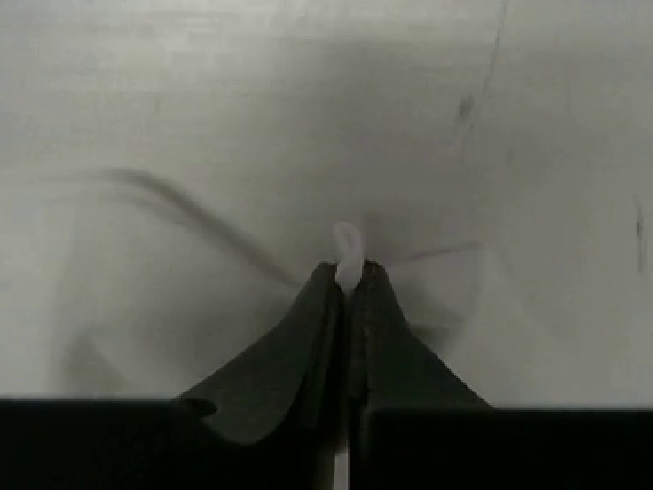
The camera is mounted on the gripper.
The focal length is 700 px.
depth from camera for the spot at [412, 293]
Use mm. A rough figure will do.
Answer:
161 millimetres.
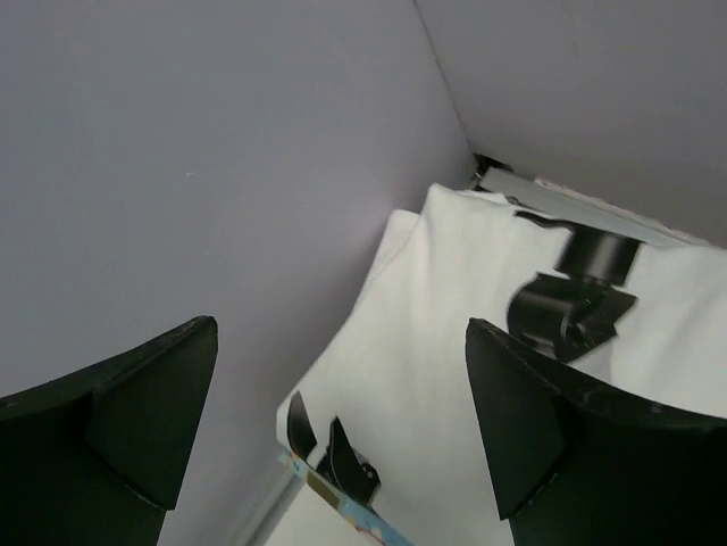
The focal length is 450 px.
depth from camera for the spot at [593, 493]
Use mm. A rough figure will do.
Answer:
68 millimetres.
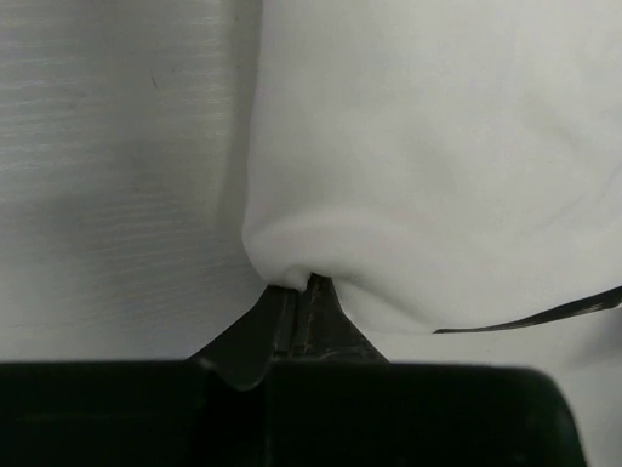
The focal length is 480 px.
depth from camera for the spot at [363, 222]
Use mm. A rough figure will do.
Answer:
134 millimetres.
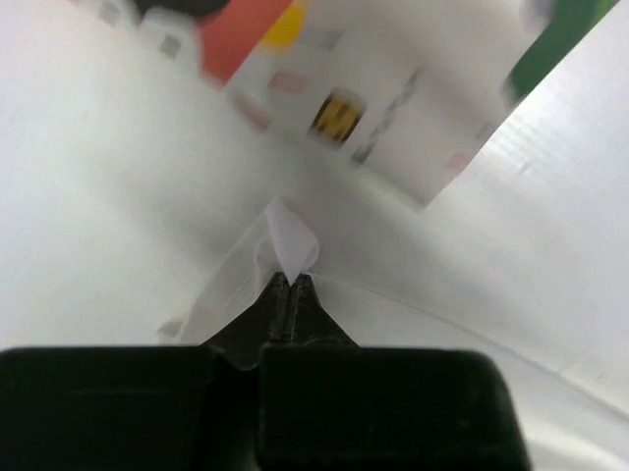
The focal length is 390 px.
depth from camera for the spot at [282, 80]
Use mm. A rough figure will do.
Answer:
82 millimetres.
